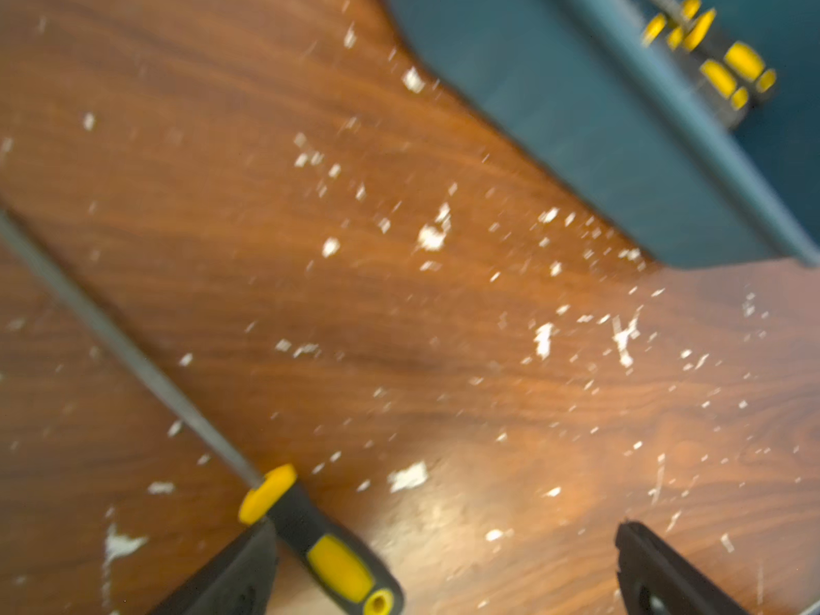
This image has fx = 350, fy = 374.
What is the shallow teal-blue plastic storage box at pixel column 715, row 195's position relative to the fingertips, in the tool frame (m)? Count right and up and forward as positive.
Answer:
+0.102, +0.072, +0.075
